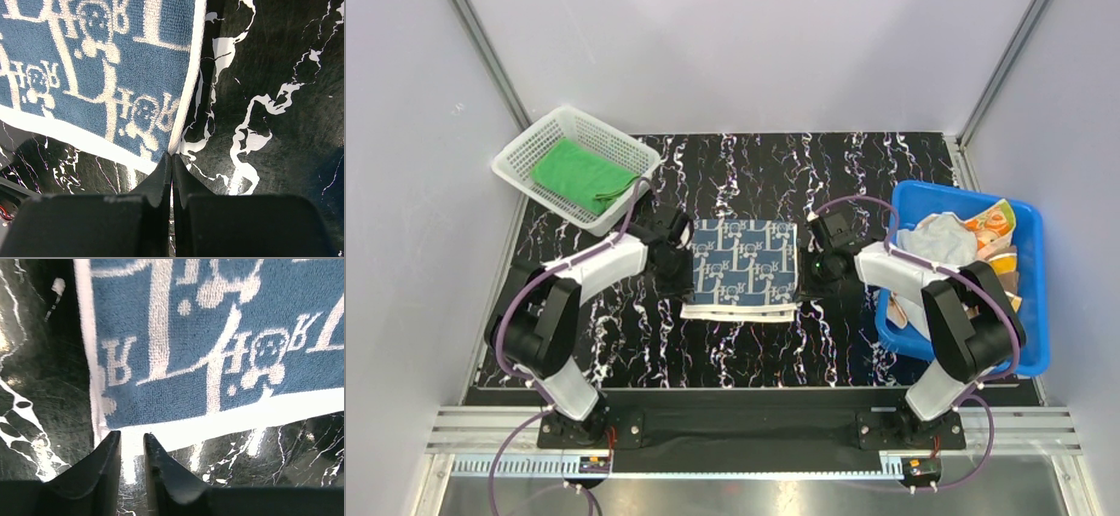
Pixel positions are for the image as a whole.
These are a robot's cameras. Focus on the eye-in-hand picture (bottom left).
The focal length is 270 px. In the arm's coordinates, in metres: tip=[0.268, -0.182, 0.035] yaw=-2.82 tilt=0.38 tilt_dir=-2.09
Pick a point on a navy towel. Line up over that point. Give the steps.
Navy towel: at (225, 340)
Going straight down, the gripper lands at: (125, 423)
Gap right in the picture ≈ 0.057 m
Gap up in the picture ≈ 0.046 m
Picture right, in the arm's axes = (cos(yaw), sin(yaw)) = (cos(-2.82), sin(-2.82)) = (-0.949, -0.316)
Picture up, in the arm's axes = (-sin(yaw), cos(yaw)) = (0.316, -0.949)
Move = gap right × picture right + gap up × picture up = 0.057 × (-0.949, -0.316) + 0.046 × (0.316, -0.949) = (-0.040, -0.062) m
New position = tip + move = (0.268, -0.182) + (-0.040, -0.062) = (0.228, -0.244) m
Distance to move = √((-0.040)² + (-0.062)²) = 0.074 m
Lined up before the move (within 0.02 m)? 0.074 ≥ 0.02, so no
